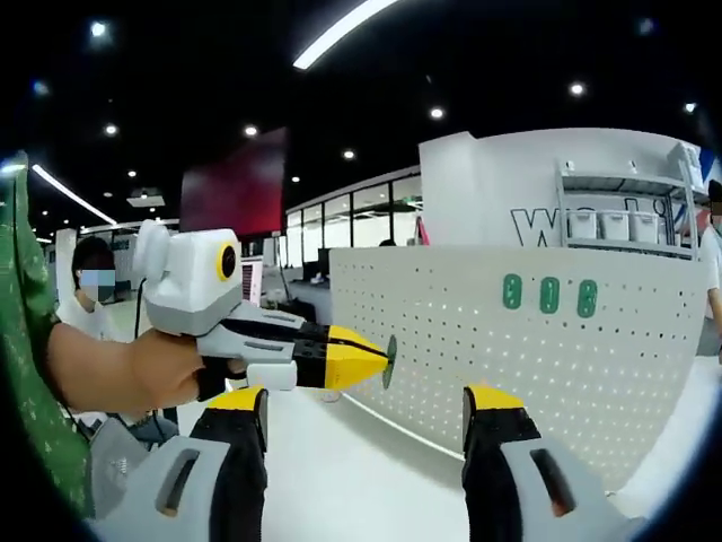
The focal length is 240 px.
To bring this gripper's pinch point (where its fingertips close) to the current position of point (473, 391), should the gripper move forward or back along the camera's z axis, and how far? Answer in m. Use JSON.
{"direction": "back", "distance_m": 0.032}

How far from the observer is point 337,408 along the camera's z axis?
0.512 m

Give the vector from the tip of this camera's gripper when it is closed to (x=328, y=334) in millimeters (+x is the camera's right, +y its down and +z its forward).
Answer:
(-38, -14, 49)

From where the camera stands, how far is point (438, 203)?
8.721 ft

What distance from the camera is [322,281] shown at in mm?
2862

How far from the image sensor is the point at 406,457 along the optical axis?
34.3 cm

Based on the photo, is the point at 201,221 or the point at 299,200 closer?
the point at 201,221

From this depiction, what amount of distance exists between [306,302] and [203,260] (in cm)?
272.7

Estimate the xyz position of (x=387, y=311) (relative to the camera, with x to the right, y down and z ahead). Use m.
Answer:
(0.041, 0.057, 0.429)

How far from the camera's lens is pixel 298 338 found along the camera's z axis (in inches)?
6.74

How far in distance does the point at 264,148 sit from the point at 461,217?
2342 millimetres

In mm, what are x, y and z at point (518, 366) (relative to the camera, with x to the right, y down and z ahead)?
(205, 116, 256)

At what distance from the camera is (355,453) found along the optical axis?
362 mm

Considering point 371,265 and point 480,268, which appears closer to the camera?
point 480,268

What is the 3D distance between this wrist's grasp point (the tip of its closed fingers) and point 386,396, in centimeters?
37.4

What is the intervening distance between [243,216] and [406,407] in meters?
0.700

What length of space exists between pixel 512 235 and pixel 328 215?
4135mm

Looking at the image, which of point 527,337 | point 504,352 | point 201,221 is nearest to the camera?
point 527,337

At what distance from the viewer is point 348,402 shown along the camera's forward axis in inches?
21.09

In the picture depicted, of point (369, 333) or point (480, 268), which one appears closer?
point (480, 268)

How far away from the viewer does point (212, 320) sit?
13.3 centimetres

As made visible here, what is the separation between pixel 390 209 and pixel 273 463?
409.2cm

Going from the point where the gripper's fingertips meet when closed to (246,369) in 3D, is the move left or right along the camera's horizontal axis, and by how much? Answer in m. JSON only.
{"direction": "left", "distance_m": 0.083}

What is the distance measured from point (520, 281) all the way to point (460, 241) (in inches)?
97.57

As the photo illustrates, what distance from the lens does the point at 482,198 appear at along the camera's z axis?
2381 millimetres

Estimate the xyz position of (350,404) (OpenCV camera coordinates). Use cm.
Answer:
(-3.5, 30.5, 52.6)

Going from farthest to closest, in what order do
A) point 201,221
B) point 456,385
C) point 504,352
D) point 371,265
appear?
point 201,221
point 371,265
point 456,385
point 504,352
